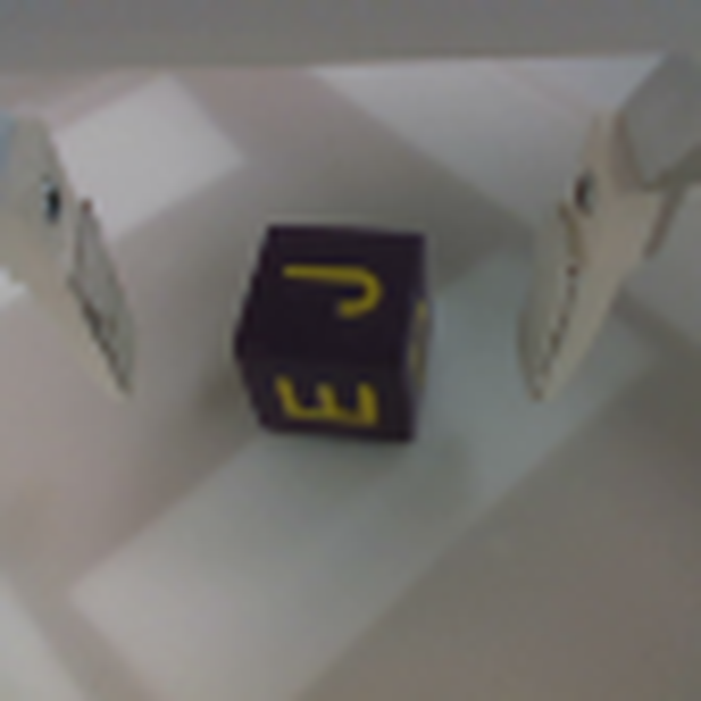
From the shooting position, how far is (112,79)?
27.0 cm

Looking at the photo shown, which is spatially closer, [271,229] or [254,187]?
[271,229]

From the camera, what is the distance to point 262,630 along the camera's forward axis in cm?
16.8

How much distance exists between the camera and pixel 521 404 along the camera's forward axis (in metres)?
0.195

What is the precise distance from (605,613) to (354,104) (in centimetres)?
16.0

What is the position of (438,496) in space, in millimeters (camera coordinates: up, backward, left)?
(-30, -182, -16)

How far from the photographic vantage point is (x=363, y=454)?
189 millimetres

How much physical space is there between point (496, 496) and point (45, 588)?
9.2 cm

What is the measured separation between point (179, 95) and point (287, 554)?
15.2 cm

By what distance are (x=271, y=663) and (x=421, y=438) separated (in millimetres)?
56

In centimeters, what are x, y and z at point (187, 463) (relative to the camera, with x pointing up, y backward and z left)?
(-2.4, -19.1, 3.7)

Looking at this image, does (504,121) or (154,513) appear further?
(504,121)

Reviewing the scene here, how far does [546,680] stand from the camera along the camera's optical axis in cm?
16.0

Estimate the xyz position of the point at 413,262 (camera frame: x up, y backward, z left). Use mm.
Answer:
(18, -173, -11)

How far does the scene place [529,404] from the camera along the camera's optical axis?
195mm

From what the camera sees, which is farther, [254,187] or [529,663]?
[254,187]

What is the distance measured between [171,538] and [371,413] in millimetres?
49

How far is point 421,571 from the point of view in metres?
0.173

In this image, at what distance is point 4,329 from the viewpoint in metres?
0.215

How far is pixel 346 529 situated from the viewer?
0.587ft

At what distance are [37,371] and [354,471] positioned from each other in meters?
0.080
